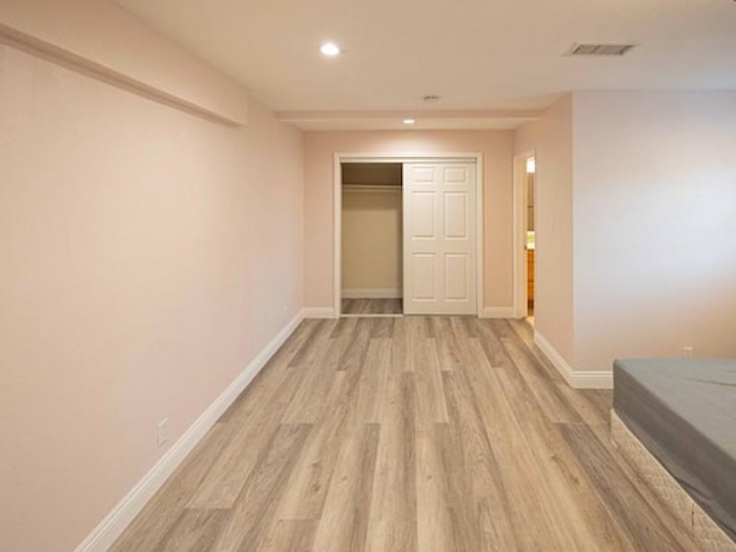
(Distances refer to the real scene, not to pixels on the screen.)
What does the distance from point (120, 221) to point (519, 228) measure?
15.1ft

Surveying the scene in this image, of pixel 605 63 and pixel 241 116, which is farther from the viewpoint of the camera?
pixel 241 116

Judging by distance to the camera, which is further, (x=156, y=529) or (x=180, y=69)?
(x=180, y=69)

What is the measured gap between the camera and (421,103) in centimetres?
394

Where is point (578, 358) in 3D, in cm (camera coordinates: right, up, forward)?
(171, -67, 349)

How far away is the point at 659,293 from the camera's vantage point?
11.2ft

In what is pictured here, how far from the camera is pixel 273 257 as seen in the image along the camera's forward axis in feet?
14.8

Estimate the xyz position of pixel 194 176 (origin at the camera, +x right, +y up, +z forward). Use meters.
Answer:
(-1.06, 0.62, 2.84)

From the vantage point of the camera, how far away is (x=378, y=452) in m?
2.59

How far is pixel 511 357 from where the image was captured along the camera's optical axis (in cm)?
422

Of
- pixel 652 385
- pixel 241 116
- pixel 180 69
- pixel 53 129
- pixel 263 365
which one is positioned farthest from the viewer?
pixel 263 365

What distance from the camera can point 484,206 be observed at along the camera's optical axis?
563cm

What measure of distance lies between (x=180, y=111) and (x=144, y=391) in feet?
5.13

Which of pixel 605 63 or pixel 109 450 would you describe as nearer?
pixel 109 450

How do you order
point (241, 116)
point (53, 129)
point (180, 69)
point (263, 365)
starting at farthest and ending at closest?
point (263, 365), point (241, 116), point (180, 69), point (53, 129)

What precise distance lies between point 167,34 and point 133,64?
0.41 meters

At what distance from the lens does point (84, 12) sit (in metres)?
1.81

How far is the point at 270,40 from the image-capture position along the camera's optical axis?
2.49 metres

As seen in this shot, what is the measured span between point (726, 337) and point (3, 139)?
4.56 metres

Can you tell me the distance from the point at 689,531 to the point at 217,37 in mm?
3227

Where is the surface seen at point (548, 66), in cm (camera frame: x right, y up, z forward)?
(117, 135, 279)

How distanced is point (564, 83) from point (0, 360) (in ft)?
11.5

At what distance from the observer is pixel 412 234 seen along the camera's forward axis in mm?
5886
